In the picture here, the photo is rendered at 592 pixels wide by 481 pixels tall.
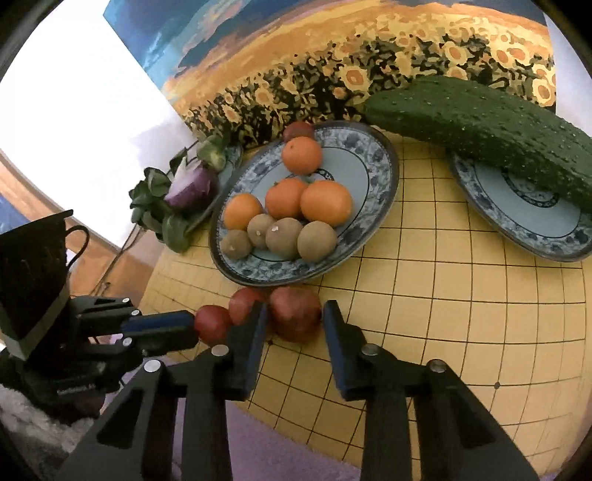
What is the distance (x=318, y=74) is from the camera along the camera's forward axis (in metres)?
0.180

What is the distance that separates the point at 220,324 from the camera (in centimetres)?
13.0

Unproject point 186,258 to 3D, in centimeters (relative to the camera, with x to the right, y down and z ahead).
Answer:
(-12.9, 1.2, 24.5)

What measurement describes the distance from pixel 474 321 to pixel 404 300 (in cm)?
4.4

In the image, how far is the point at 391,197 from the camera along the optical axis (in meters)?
0.127

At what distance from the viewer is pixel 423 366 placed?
6.5 centimetres

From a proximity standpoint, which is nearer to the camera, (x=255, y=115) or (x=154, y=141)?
(x=255, y=115)

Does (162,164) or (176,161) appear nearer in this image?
(176,161)

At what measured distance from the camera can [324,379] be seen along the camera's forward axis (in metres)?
0.113

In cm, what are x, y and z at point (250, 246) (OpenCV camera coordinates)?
(-3.5, -0.1, 17.2)

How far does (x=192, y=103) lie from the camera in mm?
260

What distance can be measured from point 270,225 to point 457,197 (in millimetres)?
135

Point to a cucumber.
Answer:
(481, 126)

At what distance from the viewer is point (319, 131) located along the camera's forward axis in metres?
0.211

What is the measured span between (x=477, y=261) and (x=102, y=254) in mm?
702

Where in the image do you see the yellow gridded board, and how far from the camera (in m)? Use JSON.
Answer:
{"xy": [463, 315], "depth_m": 0.093}

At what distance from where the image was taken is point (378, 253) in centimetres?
13.6

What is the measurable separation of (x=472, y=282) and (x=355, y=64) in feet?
0.671

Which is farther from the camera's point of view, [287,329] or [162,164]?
[162,164]
